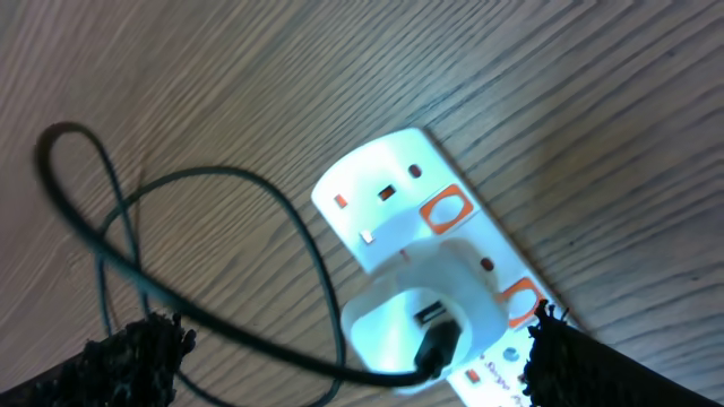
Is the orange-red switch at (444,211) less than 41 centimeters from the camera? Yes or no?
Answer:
Yes.
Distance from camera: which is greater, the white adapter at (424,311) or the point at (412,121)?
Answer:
The point at (412,121).
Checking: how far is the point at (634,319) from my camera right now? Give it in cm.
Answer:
17 centimeters.
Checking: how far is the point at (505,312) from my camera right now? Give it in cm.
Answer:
15 centimeters.
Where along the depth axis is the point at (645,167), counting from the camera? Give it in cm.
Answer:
16 centimeters.
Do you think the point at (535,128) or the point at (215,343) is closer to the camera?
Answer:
The point at (535,128).
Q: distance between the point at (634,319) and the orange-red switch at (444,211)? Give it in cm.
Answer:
11 centimeters.
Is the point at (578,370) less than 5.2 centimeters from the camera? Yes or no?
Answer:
No.
